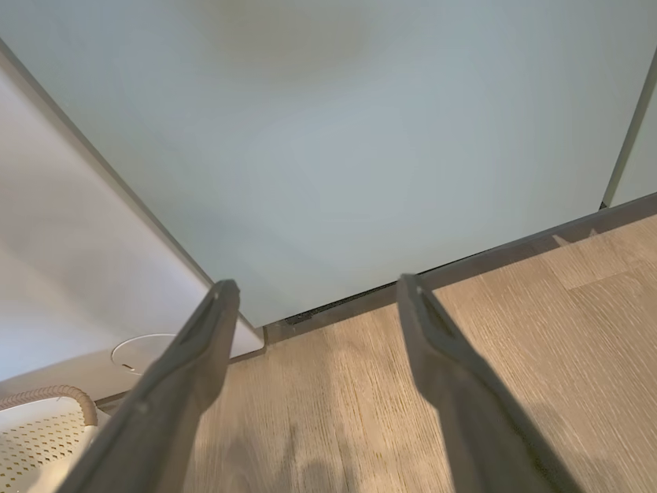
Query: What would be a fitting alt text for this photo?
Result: Gripper above a wood-look floor facing pale panels
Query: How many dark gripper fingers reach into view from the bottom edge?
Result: Two fingers
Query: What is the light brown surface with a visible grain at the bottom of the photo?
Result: It is a wood-look floor.
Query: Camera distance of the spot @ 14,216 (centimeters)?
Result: 27.7cm.
